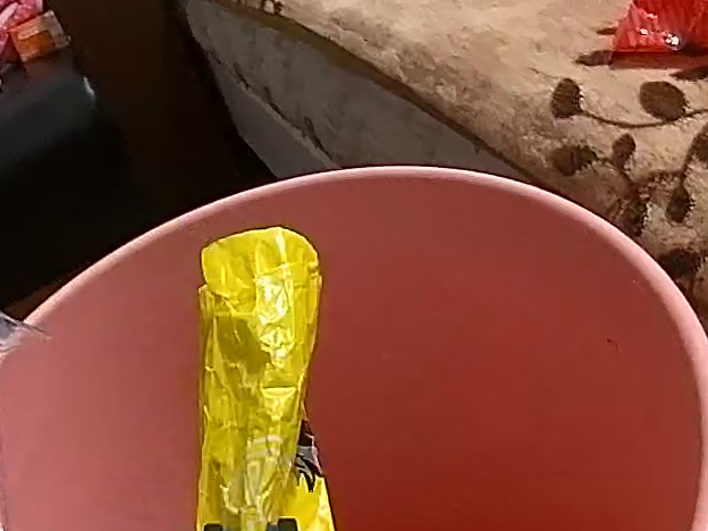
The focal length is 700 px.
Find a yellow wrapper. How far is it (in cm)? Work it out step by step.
Location: (259, 298)
Opposite edges: (200, 465), (316, 456)
Apparent size = sqrt((316 - 200)^2 + (465 - 456)^2) = 116 px
True size ≈ 2.2 cm
Distance = focal length * true size / apparent size = 700 * 2.2 / 116 = 13.3 cm
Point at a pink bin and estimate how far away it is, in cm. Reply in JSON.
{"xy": [517, 401], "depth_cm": 23.3}
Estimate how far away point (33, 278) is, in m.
1.326
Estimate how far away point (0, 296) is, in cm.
132.9
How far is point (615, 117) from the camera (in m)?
0.253
